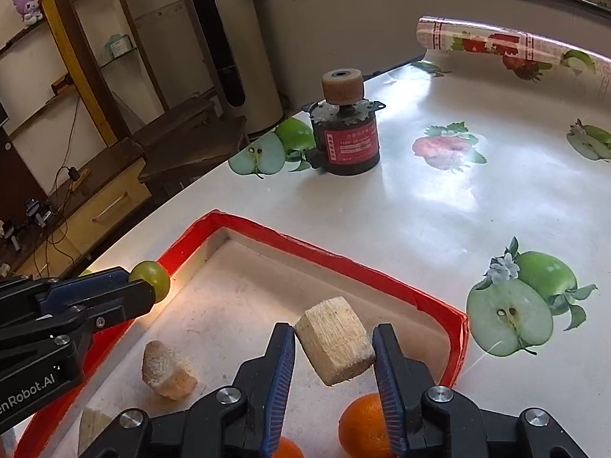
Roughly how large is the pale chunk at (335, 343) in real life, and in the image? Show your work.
True span ≈ 3.0 cm
Edges: (315, 305), (354, 377)
Span in pixels = √((354 - 315)² + (377 - 305)²) = 82 px
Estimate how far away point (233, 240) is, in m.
0.255
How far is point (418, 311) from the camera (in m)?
0.177
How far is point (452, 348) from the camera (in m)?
0.163
